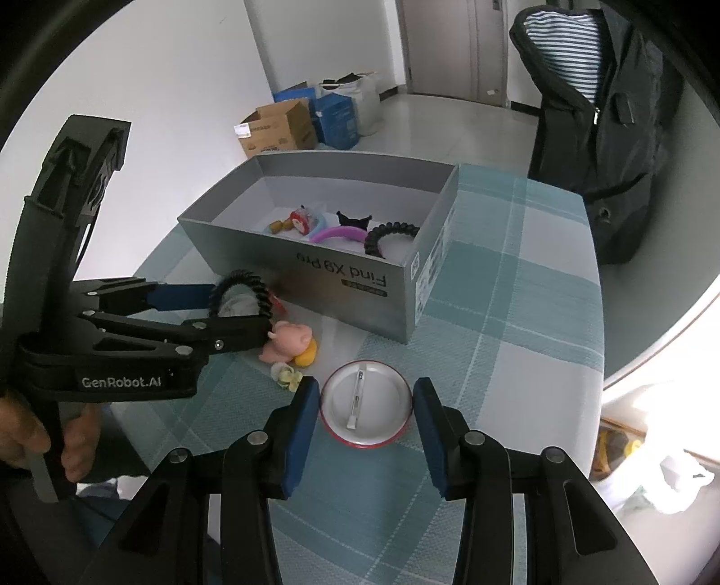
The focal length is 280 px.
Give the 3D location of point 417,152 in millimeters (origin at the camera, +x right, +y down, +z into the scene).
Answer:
(233, -737, 1121)

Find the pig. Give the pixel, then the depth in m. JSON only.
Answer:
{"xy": [290, 344], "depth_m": 0.143}

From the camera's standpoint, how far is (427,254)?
132mm

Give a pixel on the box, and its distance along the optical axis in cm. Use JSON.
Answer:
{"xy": [360, 279], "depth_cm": 12.2}

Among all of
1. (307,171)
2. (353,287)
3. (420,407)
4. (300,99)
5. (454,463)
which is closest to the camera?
(454,463)

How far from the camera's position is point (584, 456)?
97 mm

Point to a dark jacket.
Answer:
[599, 126]

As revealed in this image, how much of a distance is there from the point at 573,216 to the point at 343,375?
0.809 ft

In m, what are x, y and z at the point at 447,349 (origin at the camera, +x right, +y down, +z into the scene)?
(0.044, 0.021, 0.148)

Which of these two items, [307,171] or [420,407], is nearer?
[420,407]

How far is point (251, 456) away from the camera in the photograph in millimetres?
66

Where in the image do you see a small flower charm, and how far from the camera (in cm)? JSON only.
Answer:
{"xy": [288, 376], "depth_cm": 14.5}

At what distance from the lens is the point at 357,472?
118mm

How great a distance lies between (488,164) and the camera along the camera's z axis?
1022mm

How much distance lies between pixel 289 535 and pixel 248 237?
15.8 centimetres

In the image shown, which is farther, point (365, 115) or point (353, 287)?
point (365, 115)

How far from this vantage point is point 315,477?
0.118 metres

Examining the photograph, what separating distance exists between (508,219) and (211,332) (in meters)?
0.227

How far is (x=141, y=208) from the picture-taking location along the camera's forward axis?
0.698 meters

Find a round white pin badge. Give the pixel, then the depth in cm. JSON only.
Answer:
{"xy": [366, 404], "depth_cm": 11.9}

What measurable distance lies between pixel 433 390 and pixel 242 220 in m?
0.218

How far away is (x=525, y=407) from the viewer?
0.122 metres
